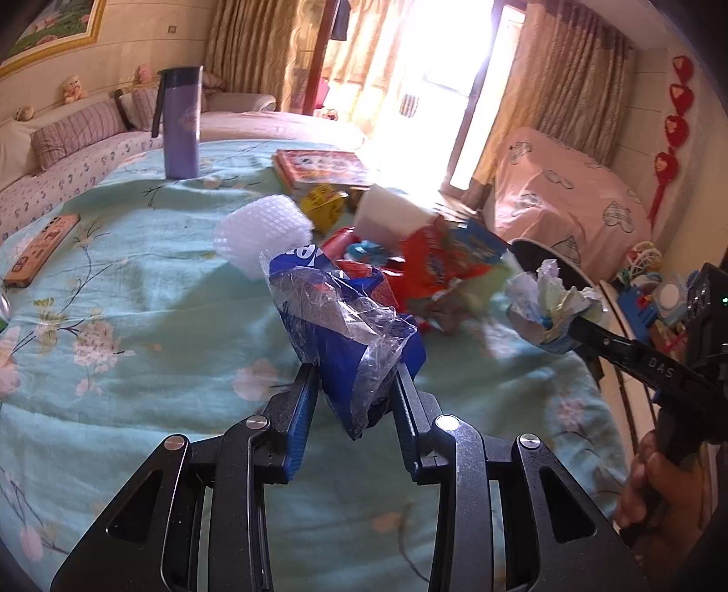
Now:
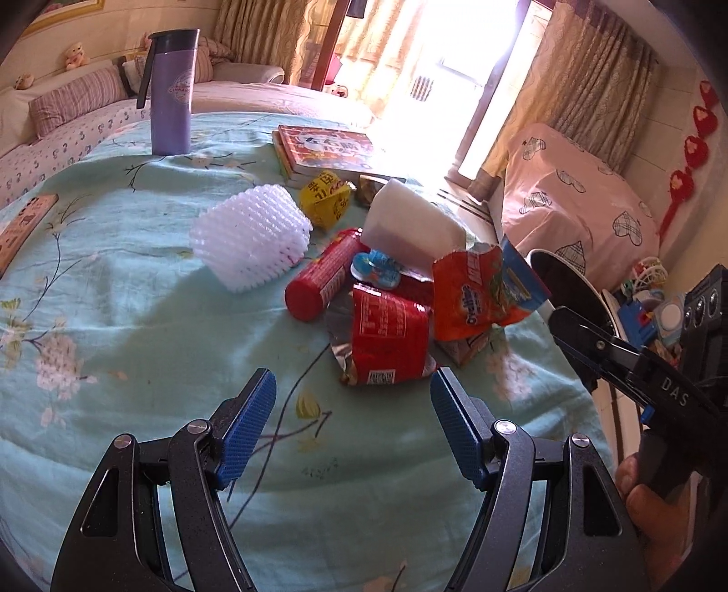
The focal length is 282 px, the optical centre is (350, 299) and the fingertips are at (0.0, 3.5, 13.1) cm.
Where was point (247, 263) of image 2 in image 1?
[262, 256]
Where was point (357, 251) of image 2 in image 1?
[351, 242]
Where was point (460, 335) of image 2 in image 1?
[431, 293]
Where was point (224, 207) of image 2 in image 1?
[241, 212]
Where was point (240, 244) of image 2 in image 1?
[255, 240]
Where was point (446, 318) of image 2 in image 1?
[418, 281]
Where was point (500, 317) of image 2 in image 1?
[462, 272]
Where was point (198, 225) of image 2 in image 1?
[220, 228]
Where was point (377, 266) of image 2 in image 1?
[367, 252]
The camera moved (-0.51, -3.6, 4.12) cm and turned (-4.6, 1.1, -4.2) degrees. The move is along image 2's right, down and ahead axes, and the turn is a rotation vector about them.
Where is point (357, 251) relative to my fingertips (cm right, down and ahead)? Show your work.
In image 1: (351, 242)
Lens distortion: small
With the camera's turn undone = (351, 242) rotated by (4.6, -1.1, 4.2) degrees = (351, 218)
Disparity in y = 218 - 251 = -33 px
Pixels from centre = 218 - 299 = -81 px
Depth = (focal length * move down - pixels from centre * move ahead) / disparity = (282 * (-3.6) - (-81) * 4.12) / (-33) = (-1015.2 - (-333.72)) / (-33) = -681.48 / (-33) = 20.7 cm
Right of the camera = (x - centre x) * depth / focal length = (357 - 350) * 20.7 / 282 = 0.5 cm
Down from the camera = (y - centre y) * depth / focal length = (251 - 299) * 20.7 / 282 = -3.5 cm
From the fingertips = (right, down, depth) - fingertips = (0.5, -3.5, 20.7) - (0.0, 3.5, 13.1) = (0.5, -7.0, 7.6) cm
Between the fingers? no
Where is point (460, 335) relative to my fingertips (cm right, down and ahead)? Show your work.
In image 1: (431, 293)
Lens distortion: small
With the camera's turn undone = (431, 293) rotated by (4.6, -1.1, 4.2) degrees = (427, 276)
Disparity in y = 276 - 335 = -59 px
Pixels from centre = 276 - 299 = -23 px
Depth = (focal length * move down - pixels from centre * move ahead) / disparity = (282 * (-3.6) - (-23) * 4.12) / (-59) = (-1015.2 - (-94.76)) / (-59) = -920.44 / (-59) = 15.6 cm
Right of the camera: about 6.5 cm
Down from the camera: about 2.2 cm
From the fingertips = (right, down, depth) - fingertips = (6.5, 2.2, 15.6) - (0.0, 3.5, 13.1) = (6.5, -1.3, 2.5) cm
Between the fingers? no
